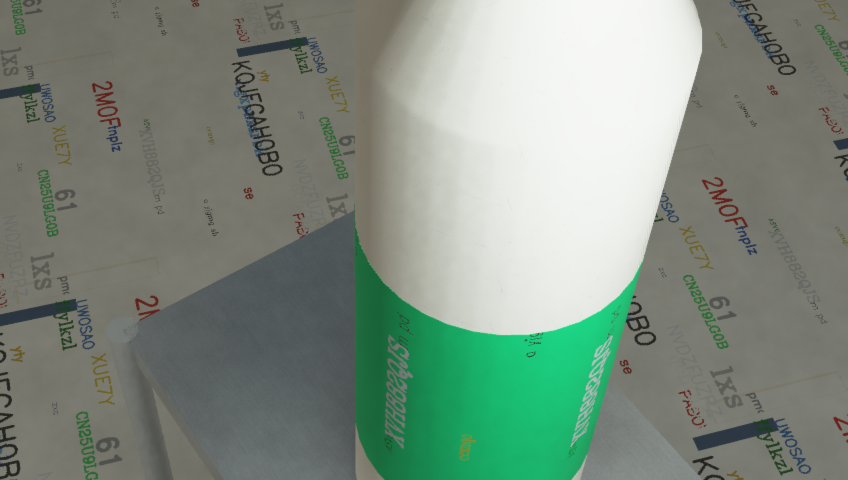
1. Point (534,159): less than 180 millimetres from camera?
No
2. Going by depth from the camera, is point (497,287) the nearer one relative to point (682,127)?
Yes
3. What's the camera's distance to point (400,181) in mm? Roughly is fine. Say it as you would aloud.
Three hundred thirty-five millimetres
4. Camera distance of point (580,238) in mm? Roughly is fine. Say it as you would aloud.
Three hundred thirty-seven millimetres
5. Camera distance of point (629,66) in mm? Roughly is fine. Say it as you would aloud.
Three hundred four millimetres
